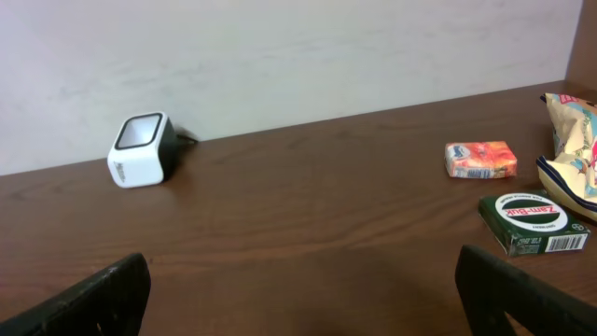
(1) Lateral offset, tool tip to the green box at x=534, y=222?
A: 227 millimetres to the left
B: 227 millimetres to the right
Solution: B
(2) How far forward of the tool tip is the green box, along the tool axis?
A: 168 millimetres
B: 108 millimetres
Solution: A
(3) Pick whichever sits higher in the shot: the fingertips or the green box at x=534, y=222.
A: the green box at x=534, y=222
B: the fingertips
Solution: A
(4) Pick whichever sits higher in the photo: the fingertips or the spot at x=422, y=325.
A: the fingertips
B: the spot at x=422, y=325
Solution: A
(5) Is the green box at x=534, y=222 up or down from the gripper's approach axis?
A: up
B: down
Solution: B
